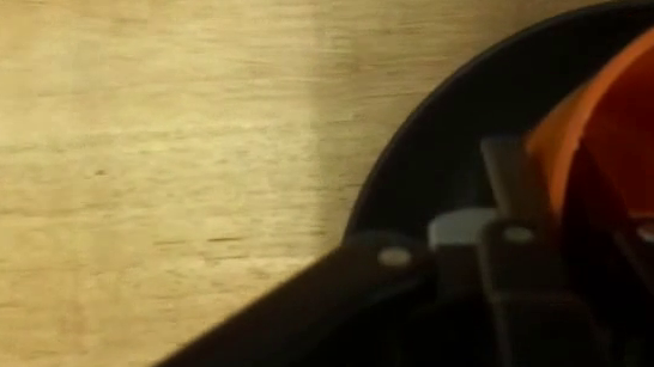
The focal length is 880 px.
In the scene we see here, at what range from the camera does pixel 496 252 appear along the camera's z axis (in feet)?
0.404

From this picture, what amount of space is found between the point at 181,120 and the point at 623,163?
0.144 m

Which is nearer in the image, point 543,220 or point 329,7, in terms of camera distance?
point 543,220

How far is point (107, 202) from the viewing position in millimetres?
305

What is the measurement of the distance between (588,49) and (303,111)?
4.16 inches

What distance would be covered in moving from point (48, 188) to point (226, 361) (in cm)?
22.3

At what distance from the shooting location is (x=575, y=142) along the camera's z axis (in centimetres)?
15.0

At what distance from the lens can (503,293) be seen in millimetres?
108

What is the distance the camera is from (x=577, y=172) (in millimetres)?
150

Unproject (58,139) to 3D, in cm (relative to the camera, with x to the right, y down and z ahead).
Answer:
(-9.1, -1.6, 30.5)

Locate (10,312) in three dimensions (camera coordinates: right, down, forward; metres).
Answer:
(-0.108, 0.044, 0.314)

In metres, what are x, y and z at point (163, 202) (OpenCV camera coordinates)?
(-0.055, 0.006, 0.303)

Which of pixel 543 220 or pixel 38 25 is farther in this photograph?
pixel 38 25

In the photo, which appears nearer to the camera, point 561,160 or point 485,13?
point 561,160

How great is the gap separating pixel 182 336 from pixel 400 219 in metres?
0.111

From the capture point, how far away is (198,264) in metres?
0.304

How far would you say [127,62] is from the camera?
29.9cm

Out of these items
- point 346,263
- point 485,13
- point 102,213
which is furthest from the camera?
point 102,213

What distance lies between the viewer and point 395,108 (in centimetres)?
29.0

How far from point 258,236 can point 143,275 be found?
42 mm

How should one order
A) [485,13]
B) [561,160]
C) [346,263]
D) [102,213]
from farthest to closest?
[102,213] → [485,13] → [561,160] → [346,263]

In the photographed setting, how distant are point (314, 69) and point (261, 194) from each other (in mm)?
46

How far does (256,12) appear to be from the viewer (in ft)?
0.958
